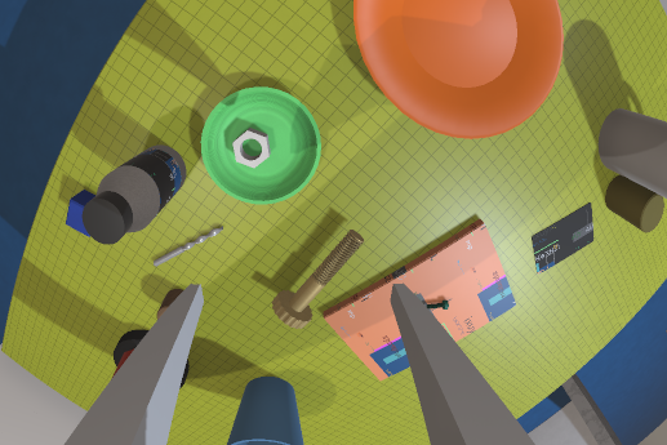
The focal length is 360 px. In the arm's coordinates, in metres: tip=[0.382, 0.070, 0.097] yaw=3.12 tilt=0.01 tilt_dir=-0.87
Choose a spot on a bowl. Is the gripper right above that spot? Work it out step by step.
Bowl: pixel (284, 141)
Spot straight below the gripper: (298, 195)
Offset right in the image ≈ -0.010 m
Offset up in the image ≈ 0.047 m
Image right, in the arm's axes = (cos(yaw), sin(yaw)) = (cos(3.12), sin(3.12)) = (-1.000, 0.022)
Image up, in the arm's axes = (-sin(yaw), cos(yaw)) = (-0.022, -1.000)
Move = offset right * image right + offset up * image up = -0.010 * (-1.000, 0.022) + 0.047 * (-0.022, -1.000) = (0.009, -0.047) m
Target = tip + move = (0.382, 0.070) + (0.009, -0.047) = (0.391, 0.023) m
Length of the move = sqrt(0.009^2 + (-0.047)^2) = 0.048 m
Lined up (within 0.02 m)? 0.048 >= 0.02, so no
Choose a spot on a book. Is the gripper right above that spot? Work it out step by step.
Book: pixel (435, 280)
Spot straight below the gripper: (298, 195)
Offset right in the image ≈ 0.131 m
Offset up in the image ≈ -0.080 m
Image right, in the arm's axes = (cos(yaw), sin(yaw)) = (cos(3.12), sin(3.12)) = (-1.000, 0.022)
Image up, in the arm's axes = (-sin(yaw), cos(yaw)) = (-0.022, -1.000)
Move = offset right * image right + offset up * image up = 0.131 * (-1.000, 0.022) + (-0.080) * (-0.022, -1.000) = (-0.129, 0.083) m
Target = tip + move = (0.382, 0.070) + (-0.129, 0.083) = (0.253, 0.153) m
Length of the move = sqrt((-0.129)^2 + 0.083^2) = 0.153 m
Lined up (within 0.02 m)? 0.153 >= 0.02, so no
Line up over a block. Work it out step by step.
Block: pixel (76, 210)
Spot straight below the gripper: (298, 195)
Offset right in the image ≈ -0.193 m
Offset up in the image ≈ -0.002 m
Image right, in the arm's axes = (cos(yaw), sin(yaw)) = (cos(3.12), sin(3.12)) = (-1.000, 0.022)
Image up, in the arm's axes = (-sin(yaw), cos(yaw)) = (-0.022, -1.000)
Move = offset right * image right + offset up * image up = -0.193 * (-1.000, 0.022) + (-0.002) * (-0.022, -1.000) = (0.193, -0.002) m
Target = tip + move = (0.382, 0.070) + (0.193, -0.002) = (0.575, 0.068) m
Length of the move = sqrt(0.193^2 + (-0.002)^2) = 0.193 m
Lined up already (within 0.02 m)? 0.193 >= 0.02, so no
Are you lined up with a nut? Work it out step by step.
Nut: pixel (245, 156)
Spot straight below the gripper: (298, 195)
Offset right in the image ≈ -0.040 m
Offset up in the image ≈ 0.036 m
Image right, in the arm's axes = (cos(yaw), sin(yaw)) = (cos(3.12), sin(3.12)) = (-1.000, 0.022)
Image up, in the arm's axes = (-sin(yaw), cos(yaw)) = (-0.022, -1.000)
Move = offset right * image right + offset up * image up = -0.040 * (-1.000, 0.022) + 0.036 * (-0.022, -1.000) = (0.039, -0.037) m
Target = tip + move = (0.382, 0.070) + (0.039, -0.037) = (0.421, 0.033) m
Length of the move = sqrt(0.039^2 + (-0.037)^2) = 0.054 m
Lined up (within 0.02 m)? 0.054 >= 0.02, so no
